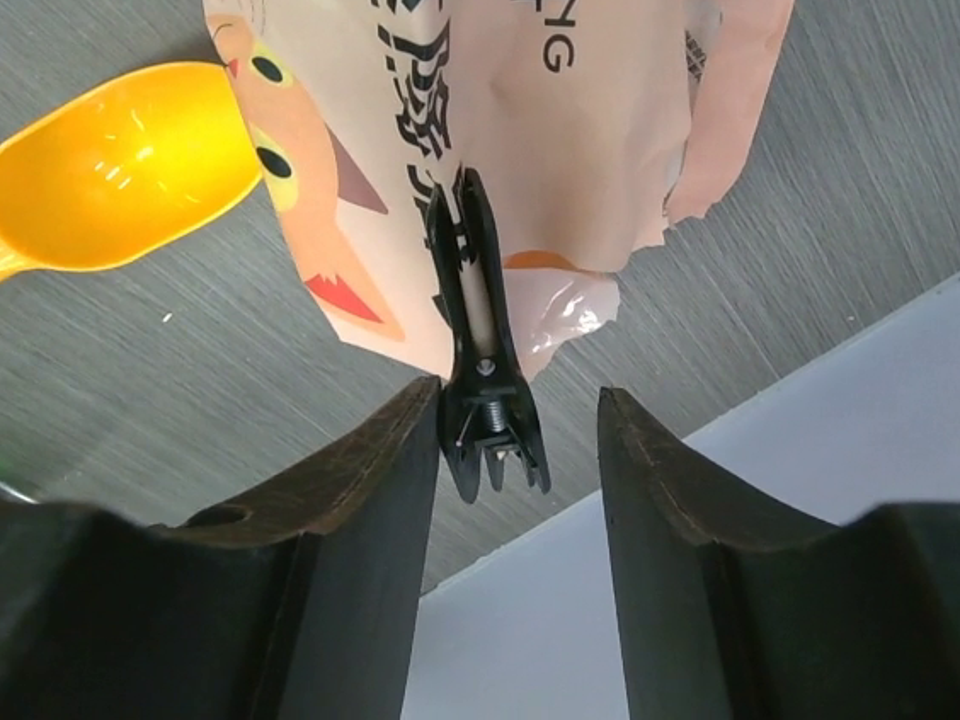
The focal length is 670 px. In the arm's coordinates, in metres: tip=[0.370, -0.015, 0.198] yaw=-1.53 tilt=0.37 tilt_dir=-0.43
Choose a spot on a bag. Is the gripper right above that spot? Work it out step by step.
Bag: pixel (574, 51)
Spot straight below the gripper: (516, 388)
Offset right in the picture ~ 0.016 m
Offset up in the picture ~ 0.067 m
Picture right, in the arm's axes = (cos(yaw), sin(yaw)) = (cos(-1.53), sin(-1.53)) = (0.041, -0.999)
Picture up, in the arm's axes = (-sin(yaw), cos(yaw)) = (0.999, 0.041)
Move = offset right * picture right + offset up * picture up = 0.016 * (0.041, -0.999) + 0.067 * (0.999, 0.041) = (0.068, -0.013) m
New position = tip + move = (0.370, -0.015) + (0.068, -0.013) = (0.438, -0.028) m
Length of the move = sqrt(0.068**2 + (-0.013)**2) = 0.069 m
Lined up (within 0.02 m)? 0.069 >= 0.02, so no
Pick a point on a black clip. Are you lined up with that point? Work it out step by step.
Black clip: pixel (487, 417)
Spot straight below the gripper: (516, 388)
Offset right in the picture ~ -0.007 m
Offset up in the picture ~ -0.009 m
Picture right, in the arm's axes = (cos(yaw), sin(yaw)) = (cos(-1.53), sin(-1.53)) = (0.041, -0.999)
Picture up, in the arm's axes = (-sin(yaw), cos(yaw)) = (0.999, 0.041)
Move = offset right * picture right + offset up * picture up = -0.007 * (0.041, -0.999) + (-0.009) * (0.999, 0.041) = (-0.009, 0.007) m
New position = tip + move = (0.370, -0.015) + (-0.009, 0.007) = (0.361, -0.008) m
Length of the move = sqrt((-0.009)**2 + 0.007**2) = 0.011 m
Lined up (within 0.02 m)? 0.011 < 0.02, so yes
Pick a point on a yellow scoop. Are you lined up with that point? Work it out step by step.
Yellow scoop: pixel (147, 157)
Spot straight below the gripper: (516, 388)
Offset right in the picture ~ -0.126 m
Offset up in the picture ~ 0.005 m
Picture right, in the arm's axes = (cos(yaw), sin(yaw)) = (cos(-1.53), sin(-1.53)) = (0.041, -0.999)
Picture up, in the arm's axes = (-sin(yaw), cos(yaw)) = (0.999, 0.041)
Move = offset right * picture right + offset up * picture up = -0.126 * (0.041, -0.999) + 0.005 * (0.999, 0.041) = (0.000, 0.126) m
New position = tip + move = (0.370, -0.015) + (0.000, 0.126) = (0.370, 0.111) m
Length of the move = sqrt(0.000**2 + 0.126**2) = 0.126 m
Lined up (within 0.02 m)? 0.126 >= 0.02, so no
